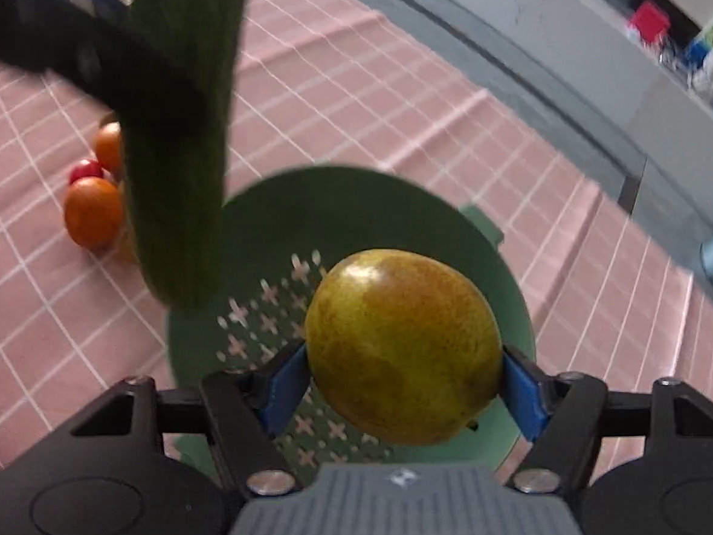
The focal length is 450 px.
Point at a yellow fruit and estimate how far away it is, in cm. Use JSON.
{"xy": [403, 338], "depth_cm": 11.1}
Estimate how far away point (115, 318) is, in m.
0.239
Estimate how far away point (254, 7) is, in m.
0.452
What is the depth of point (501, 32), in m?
1.533
